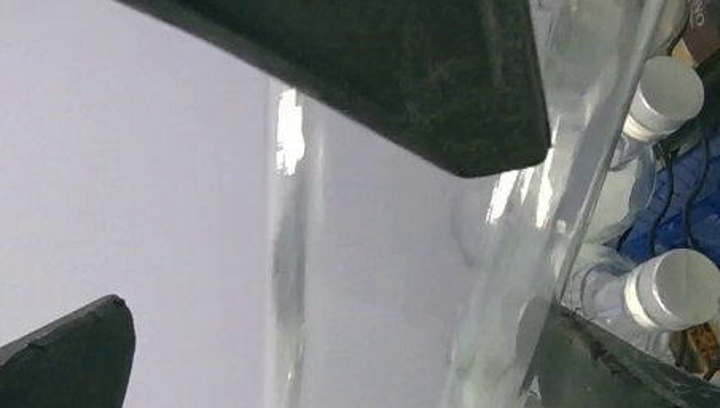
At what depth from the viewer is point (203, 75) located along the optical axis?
0.761 meters

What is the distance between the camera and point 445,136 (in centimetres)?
8.7

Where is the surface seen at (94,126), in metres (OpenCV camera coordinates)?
(-0.274, -0.079, 0.714)

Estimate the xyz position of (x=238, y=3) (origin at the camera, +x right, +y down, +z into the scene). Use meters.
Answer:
(-0.014, -0.022, 0.079)

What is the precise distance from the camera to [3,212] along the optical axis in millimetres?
658

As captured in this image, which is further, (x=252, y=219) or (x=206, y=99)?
(x=206, y=99)

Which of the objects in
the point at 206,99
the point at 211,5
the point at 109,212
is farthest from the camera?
the point at 206,99

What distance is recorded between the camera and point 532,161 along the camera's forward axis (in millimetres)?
94

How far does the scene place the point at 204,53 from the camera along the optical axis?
0.773 m

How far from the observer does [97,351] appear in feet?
0.413

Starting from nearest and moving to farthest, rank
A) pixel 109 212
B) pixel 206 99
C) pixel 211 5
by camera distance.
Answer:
pixel 211 5 → pixel 109 212 → pixel 206 99

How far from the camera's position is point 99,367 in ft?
0.417

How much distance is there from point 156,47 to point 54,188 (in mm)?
198

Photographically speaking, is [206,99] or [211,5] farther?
[206,99]

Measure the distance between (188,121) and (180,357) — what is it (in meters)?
0.253

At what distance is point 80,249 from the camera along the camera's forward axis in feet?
2.142

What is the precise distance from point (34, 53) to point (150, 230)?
9.73 inches

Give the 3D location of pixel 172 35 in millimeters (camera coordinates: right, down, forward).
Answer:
(-209, -187, 778)

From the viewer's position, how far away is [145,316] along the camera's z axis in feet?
2.073

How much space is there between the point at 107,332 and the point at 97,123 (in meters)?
0.634

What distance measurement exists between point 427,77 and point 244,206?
0.625 metres

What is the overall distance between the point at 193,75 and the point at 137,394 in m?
0.347
